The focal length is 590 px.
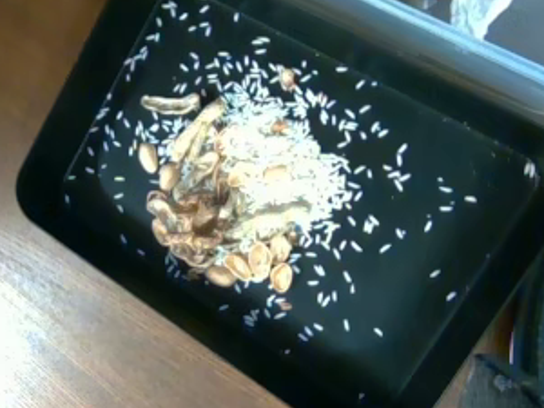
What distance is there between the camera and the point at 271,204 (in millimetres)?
360

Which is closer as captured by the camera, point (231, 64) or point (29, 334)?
point (231, 64)

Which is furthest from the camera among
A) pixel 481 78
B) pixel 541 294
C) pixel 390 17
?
pixel 541 294

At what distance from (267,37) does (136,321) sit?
20.2 centimetres

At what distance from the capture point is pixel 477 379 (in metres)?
0.099

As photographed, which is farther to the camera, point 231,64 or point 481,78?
point 231,64

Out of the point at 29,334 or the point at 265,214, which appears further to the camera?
the point at 29,334

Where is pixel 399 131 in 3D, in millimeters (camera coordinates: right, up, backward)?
(71, 42, -350)

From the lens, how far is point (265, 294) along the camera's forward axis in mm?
366

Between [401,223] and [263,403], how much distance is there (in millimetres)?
138

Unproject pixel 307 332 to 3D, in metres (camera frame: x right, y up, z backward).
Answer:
(0.019, -0.076, -0.362)

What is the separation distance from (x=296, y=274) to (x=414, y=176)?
0.290ft

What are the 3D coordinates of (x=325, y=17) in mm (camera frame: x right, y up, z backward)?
(29, 105, -334)

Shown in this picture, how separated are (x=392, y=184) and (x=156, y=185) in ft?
0.474

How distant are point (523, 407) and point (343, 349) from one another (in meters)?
0.278

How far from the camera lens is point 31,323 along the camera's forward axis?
0.401 m

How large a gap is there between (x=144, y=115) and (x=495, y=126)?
0.681ft

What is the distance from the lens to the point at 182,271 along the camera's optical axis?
0.374 metres

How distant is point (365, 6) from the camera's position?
0.267 metres

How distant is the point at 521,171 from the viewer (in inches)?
13.36

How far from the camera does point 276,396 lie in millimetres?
337

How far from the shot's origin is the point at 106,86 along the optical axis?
14.93 inches

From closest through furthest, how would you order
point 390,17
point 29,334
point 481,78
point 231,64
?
point 390,17 < point 481,78 < point 231,64 < point 29,334
